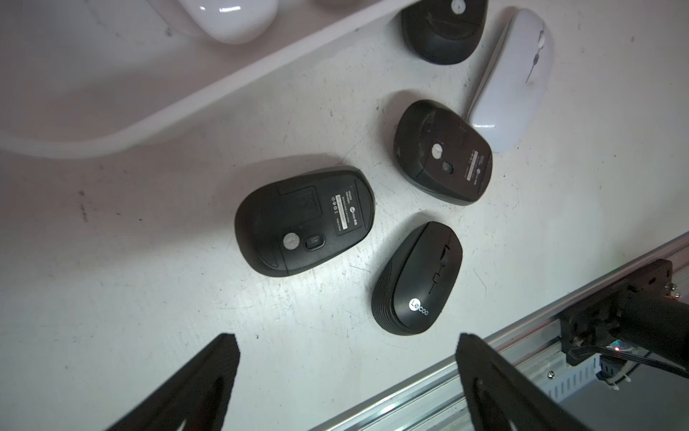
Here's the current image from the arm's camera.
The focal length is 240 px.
1. Given 3 inches, is the surface at [159, 197] nearer the camera than that? Write 1 for yes and 0 for no.
0
2. Given 3 inches, is the surface at [347, 207] nearer the camera than that? Write 1 for yes and 0 for no.
0
3. Given 16 inches, is the surface at [339, 160] nearer the camera than that? Write 1 for yes and 0 for no.
1
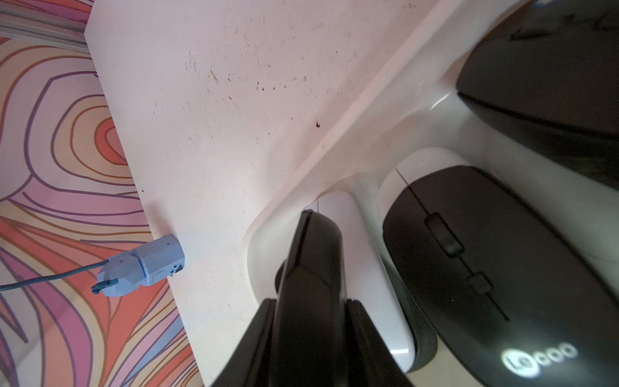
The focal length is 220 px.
4. Given 10 inches, is the surface at [259, 37] nearer the camera than that? Write 1 for yes and 0 for no.
1
5. Given 8.3 inches, is the surface at [100, 282] nearer the camera than that? Write 1 for yes and 0 for no.
0
6. Given 10 inches, is the surface at [179, 292] nearer the camera than that? Write 1 for yes and 0 for no.
0
